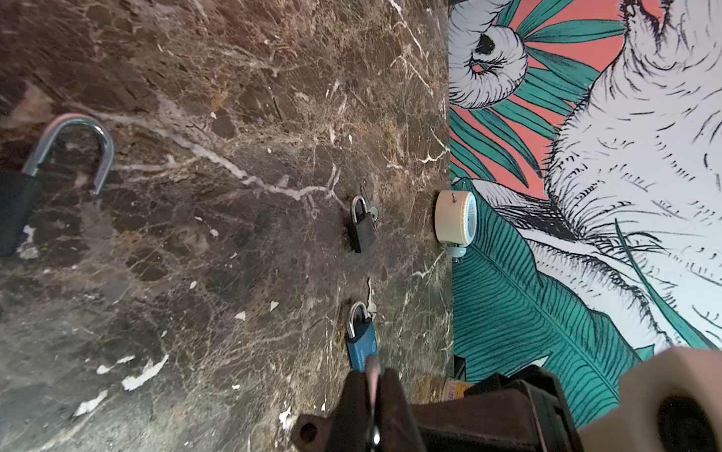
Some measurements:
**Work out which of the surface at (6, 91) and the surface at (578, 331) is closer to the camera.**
The surface at (6, 91).

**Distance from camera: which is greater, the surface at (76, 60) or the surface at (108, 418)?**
The surface at (108, 418).

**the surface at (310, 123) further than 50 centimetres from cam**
No.

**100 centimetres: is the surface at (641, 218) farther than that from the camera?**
No.

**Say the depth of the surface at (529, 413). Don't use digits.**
Fourteen centimetres.

